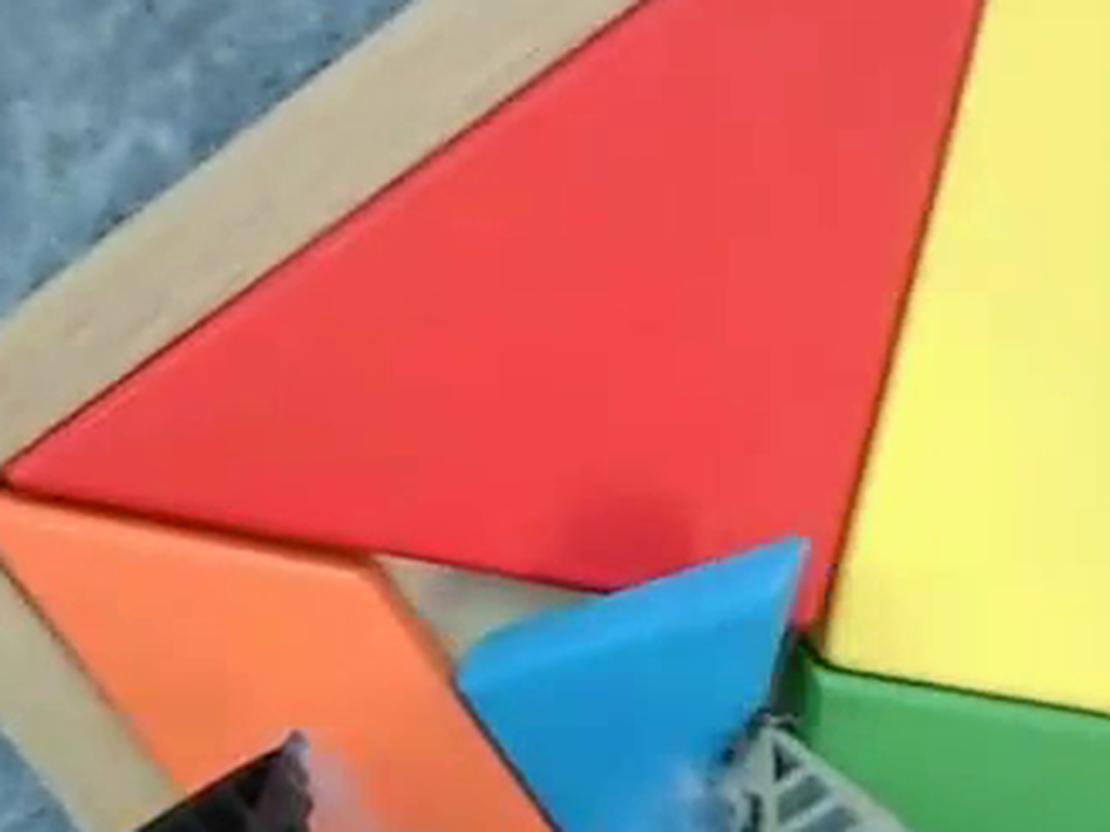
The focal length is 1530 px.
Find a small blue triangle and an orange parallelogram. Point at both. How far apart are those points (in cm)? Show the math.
Small blue triangle: at (629, 701), depth ~ 12.2 cm
Orange parallelogram: at (218, 653), depth ~ 12.6 cm
Gap across the image ~ 3.3 cm
Depth gap = 12.6 - 12.2 = 0.4 cm
Total distance = sqrt(gap across the image**2 + depth gap**2) = sqrt(3.3**2 + 0.4**2) = 3.3 cm
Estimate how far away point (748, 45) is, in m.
0.110
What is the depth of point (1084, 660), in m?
0.121
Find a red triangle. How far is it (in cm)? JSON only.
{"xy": [629, 290], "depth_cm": 11.6}
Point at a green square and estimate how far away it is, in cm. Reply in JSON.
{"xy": [1020, 799], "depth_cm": 12.4}
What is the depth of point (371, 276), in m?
0.117
